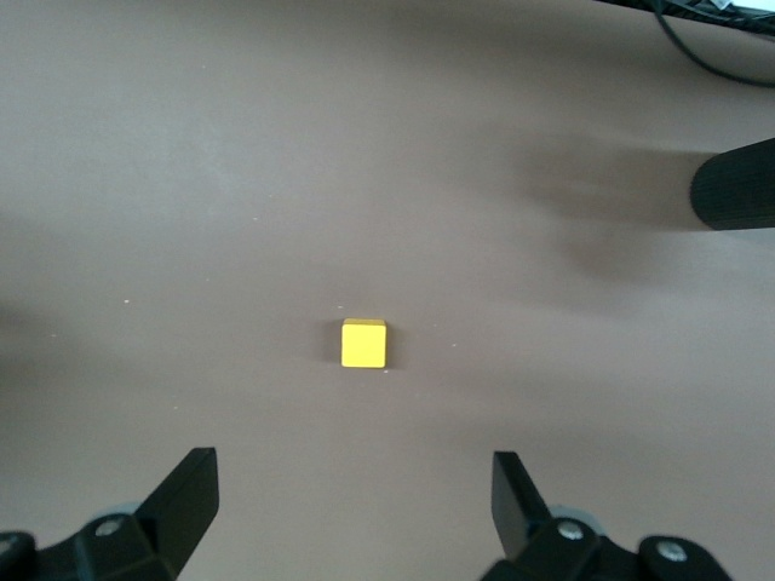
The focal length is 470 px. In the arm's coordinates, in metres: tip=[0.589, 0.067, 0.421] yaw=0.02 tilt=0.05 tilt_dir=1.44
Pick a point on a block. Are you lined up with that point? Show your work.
Block: at (362, 343)
Where the gripper would land: (375, 322)
Offset right in the image ≈ -0.014 m
Offset up in the image ≈ -0.022 m
Image right, in the arm's axes = (cos(yaw), sin(yaw)) = (cos(0.02), sin(0.02)) = (1.000, 0.020)
Image up, in the arm's axes = (-sin(yaw), cos(yaw)) = (-0.020, 1.000)
Move = offset right × image right + offset up × image up = -0.014 × (1.000, 0.020) + (-0.022) × (-0.020, 1.000) = (-0.014, -0.022) m
New position = tip + move = (0.589, 0.067) + (-0.014, -0.022) = (0.575, 0.045) m
Length of the move = √((-0.014)² + (-0.022)²) = 0.026 m
Lined up (within 0.02 m)? 0.026 ≥ 0.02, so no
